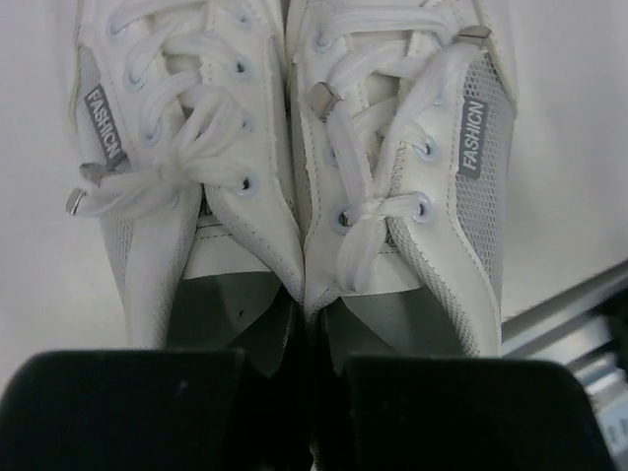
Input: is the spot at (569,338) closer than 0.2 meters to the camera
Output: no
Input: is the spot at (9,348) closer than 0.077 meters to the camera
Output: no
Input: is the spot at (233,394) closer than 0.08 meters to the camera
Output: yes
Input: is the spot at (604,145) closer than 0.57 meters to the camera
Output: yes
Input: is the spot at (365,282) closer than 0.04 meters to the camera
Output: no
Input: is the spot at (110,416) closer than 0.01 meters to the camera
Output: no
